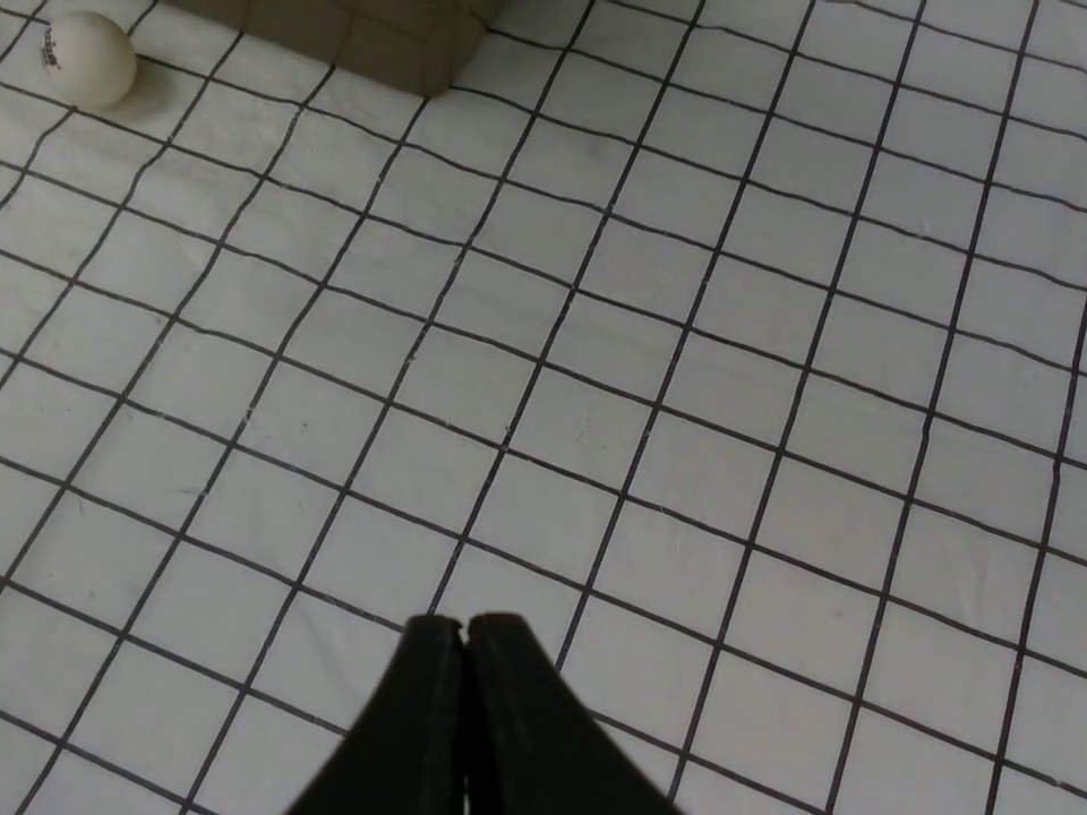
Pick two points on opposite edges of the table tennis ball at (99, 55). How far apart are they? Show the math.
Real span ≈ 3.8 cm
Edges: (46, 74), (130, 44)
Span in pixels = √((130 − 46)² + (74 − 44)²) = 89 px
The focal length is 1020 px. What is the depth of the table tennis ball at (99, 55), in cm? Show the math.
Depth = focal length × real span / span in pixels = 1020 × 3.8 / 89 = 43.6 cm
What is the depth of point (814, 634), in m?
0.36
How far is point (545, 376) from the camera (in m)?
0.41
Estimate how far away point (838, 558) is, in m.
0.37
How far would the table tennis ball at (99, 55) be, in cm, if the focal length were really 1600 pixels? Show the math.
Depth = focal length × real span / span in pixels = 1600 × 3.8 / 89 = 68.3 cm
